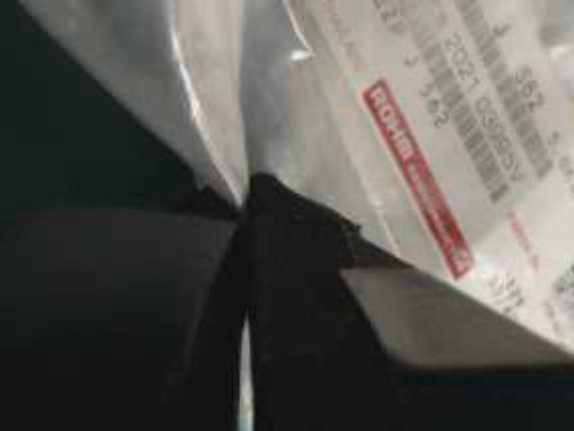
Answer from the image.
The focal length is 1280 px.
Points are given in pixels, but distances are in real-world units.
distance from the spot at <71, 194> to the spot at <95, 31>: 0.02 m
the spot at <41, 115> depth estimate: 0.15 m
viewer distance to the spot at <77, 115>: 0.16 m
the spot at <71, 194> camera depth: 0.16 m
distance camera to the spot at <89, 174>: 0.17 m
